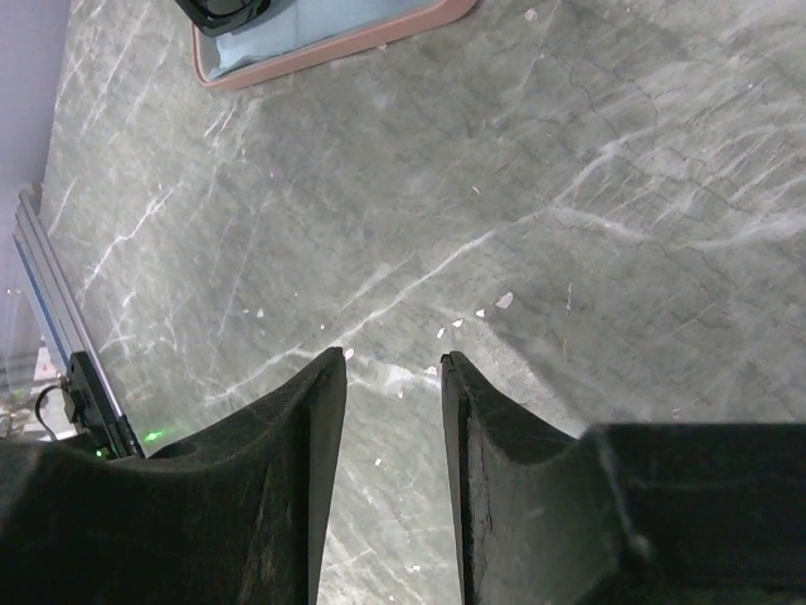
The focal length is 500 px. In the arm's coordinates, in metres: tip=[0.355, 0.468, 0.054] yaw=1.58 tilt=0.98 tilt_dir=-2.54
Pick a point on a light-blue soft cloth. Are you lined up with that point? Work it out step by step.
Light-blue soft cloth: at (292, 25)
Where the gripper would land if it went straight down: (473, 335)
Gap right in the image ≈ -0.094 m
Gap up in the image ≈ 0.129 m
Image right, in the arm's axes = (cos(yaw), sin(yaw)) = (cos(1.58), sin(1.58)) = (-0.009, 1.000)
Image up, in the arm's axes = (-sin(yaw), cos(yaw)) = (-1.000, -0.009)
Move = gap right * image right + gap up * image up = -0.094 * (-0.009, 1.000) + 0.129 * (-1.000, -0.009) = (-0.128, -0.095) m
New position = tip + move = (0.355, 0.468) + (-0.128, -0.095) = (0.227, 0.373) m
Length of the move = sqrt((-0.128)^2 + (-0.095)^2) = 0.159 m
Lined up (within 0.02 m)? 0.159 >= 0.02, so no
